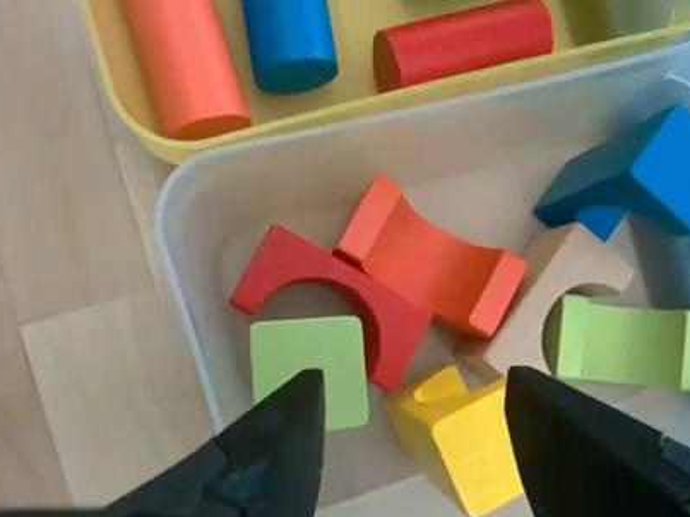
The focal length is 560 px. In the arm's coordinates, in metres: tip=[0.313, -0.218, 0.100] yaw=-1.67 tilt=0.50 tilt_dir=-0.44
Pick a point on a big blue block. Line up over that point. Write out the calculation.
Big blue block: at (658, 173)
Where the gripper would land: (371, 398)
Gap right in the picture ~ 0.088 m
Gap up in the picture ~ 0.067 m
Picture right, in the arm's axes = (cos(yaw), sin(yaw)) = (cos(-1.67), sin(-1.67)) = (-0.099, -0.995)
Picture up, in the arm's axes = (-sin(yaw), cos(yaw)) = (0.995, -0.099)
Move = gap right * picture right + gap up * picture up = 0.088 * (-0.099, -0.995) + 0.067 * (0.995, -0.099) = (0.058, -0.094) m
New position = tip + move = (0.313, -0.218) + (0.058, -0.094) = (0.371, -0.312) m
Distance to move = sqrt(0.058**2 + (-0.094)**2) = 0.110 m
Already lined up (within 0.02 m)? 0.110 >= 0.02, so no
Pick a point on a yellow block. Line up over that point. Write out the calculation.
Yellow block: at (449, 420)
Where the gripper would land: (371, 398)
Gap right in the picture ~ 0.023 m
Gap up in the picture ~ -0.006 m
Picture right, in the arm's axes = (cos(yaw), sin(yaw)) = (cos(-1.67), sin(-1.67)) = (-0.099, -0.995)
Picture up, in the arm's axes = (-sin(yaw), cos(yaw)) = (0.995, -0.099)
Move = gap right * picture right + gap up * picture up = 0.023 * (-0.099, -0.995) + (-0.006) * (0.995, -0.099) = (-0.008, -0.022) m
New position = tip + move = (0.313, -0.218) + (-0.008, -0.022) = (0.305, -0.240) m
Distance to move = sqrt((-0.008)**2 + (-0.022)**2) = 0.023 m
Already lined up (within 0.02 m)? 0.023 >= 0.02, so no
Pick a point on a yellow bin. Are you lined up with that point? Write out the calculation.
Yellow bin: at (589, 26)
Where the gripper would land: (371, 398)
Gap right in the picture ~ 0.096 m
Gap up in the picture ~ 0.144 m
Picture right, in the arm's axes = (cos(yaw), sin(yaw)) = (cos(-1.67), sin(-1.67)) = (-0.099, -0.995)
Picture up, in the arm's axes = (-sin(yaw), cos(yaw)) = (0.995, -0.099)
Move = gap right * picture right + gap up * picture up = 0.096 * (-0.099, -0.995) + 0.144 * (0.995, -0.099) = (0.134, -0.110) m
New position = tip + move = (0.313, -0.218) + (0.134, -0.110) = (0.447, -0.328) m
Distance to move = sqrt(0.134**2 + (-0.110)**2) = 0.173 m
Lined up (within 0.02 m)? 0.173 >= 0.02, so no
